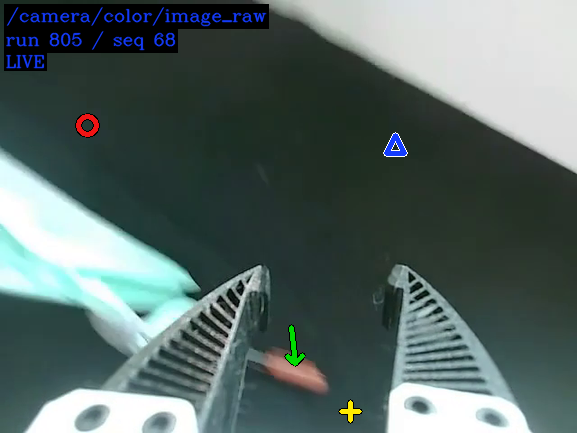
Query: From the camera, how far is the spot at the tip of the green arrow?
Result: 13.3 in
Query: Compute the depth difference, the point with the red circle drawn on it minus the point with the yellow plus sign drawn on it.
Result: 4.9 in
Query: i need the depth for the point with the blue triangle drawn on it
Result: 18.5 in
